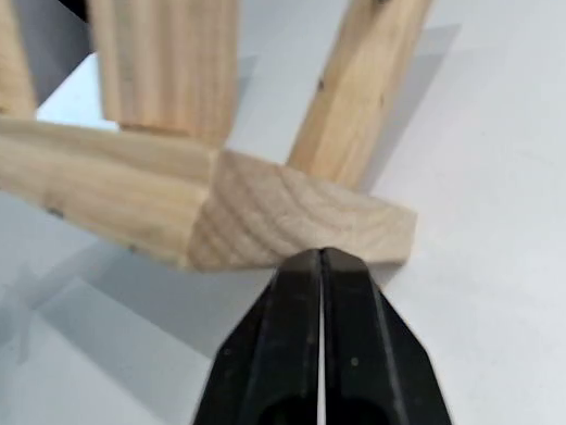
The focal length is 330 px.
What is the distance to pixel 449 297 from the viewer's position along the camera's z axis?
14.8 centimetres

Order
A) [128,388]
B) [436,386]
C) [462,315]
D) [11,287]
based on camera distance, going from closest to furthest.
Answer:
[436,386]
[462,315]
[128,388]
[11,287]

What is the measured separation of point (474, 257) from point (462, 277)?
0.012 m

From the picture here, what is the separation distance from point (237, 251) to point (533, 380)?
0.415 ft

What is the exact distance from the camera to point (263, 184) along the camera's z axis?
81 millimetres

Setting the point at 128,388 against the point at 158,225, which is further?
the point at 128,388

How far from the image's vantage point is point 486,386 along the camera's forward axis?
0.395 feet

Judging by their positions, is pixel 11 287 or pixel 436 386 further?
pixel 11 287

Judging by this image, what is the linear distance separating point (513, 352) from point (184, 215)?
0.452 ft

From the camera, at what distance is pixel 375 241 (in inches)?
5.59

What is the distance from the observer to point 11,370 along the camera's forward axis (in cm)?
28.1

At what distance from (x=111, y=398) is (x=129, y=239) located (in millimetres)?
191

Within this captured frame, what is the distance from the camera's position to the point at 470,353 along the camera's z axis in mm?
130

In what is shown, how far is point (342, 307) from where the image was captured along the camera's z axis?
0.213ft

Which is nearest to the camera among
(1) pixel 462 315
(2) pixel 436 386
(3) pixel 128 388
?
(2) pixel 436 386

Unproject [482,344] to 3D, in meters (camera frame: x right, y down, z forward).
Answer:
(0.085, 0.056, 0.130)

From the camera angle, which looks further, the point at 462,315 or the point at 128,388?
the point at 128,388

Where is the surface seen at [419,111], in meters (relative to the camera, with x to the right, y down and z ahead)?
(0.093, -0.068, 0.226)

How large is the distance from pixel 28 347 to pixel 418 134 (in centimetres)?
35.3

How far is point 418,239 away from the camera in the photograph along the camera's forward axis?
0.569ft

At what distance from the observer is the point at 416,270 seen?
0.537 feet

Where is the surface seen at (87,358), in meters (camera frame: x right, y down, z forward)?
(-0.143, 0.107, 0.244)

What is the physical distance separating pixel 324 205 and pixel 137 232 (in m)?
0.053
